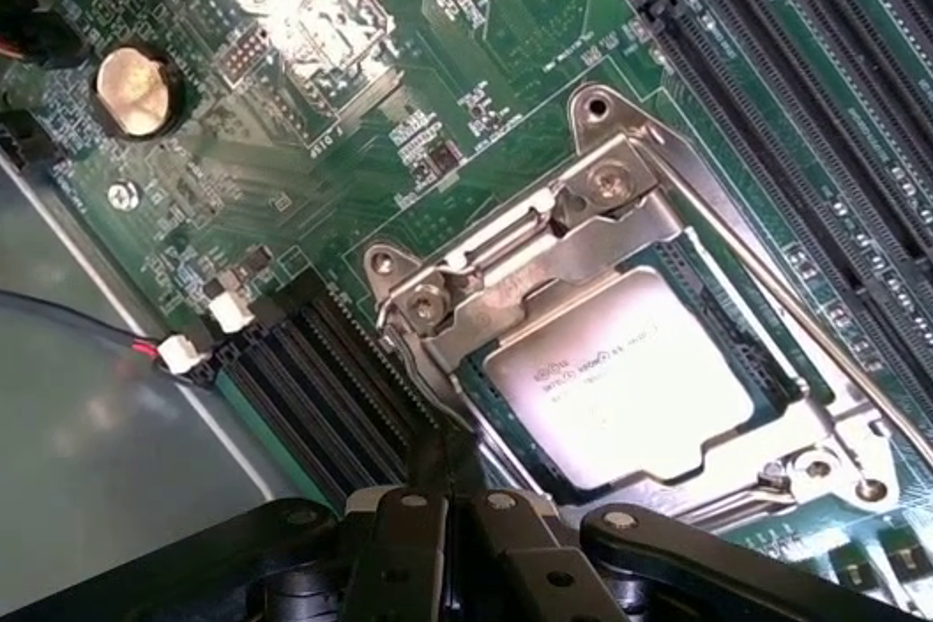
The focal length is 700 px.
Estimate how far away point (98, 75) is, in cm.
16.1
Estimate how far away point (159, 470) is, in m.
0.165
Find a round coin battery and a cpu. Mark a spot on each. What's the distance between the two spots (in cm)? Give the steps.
Round coin battery: at (136, 91), depth: about 16.0 cm
Cpu: at (621, 377), depth: about 14.1 cm
Gap across the image: about 12.3 cm
Depth gap = 16.0 - 14.1 = 1.9 cm
Distance = sqrt(gap across the image^2 + depth gap^2) = sqrt(12.3^2 + 1.9^2) = 12.4 cm
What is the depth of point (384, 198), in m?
0.154
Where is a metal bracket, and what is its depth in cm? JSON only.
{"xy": [532, 262], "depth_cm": 14.0}
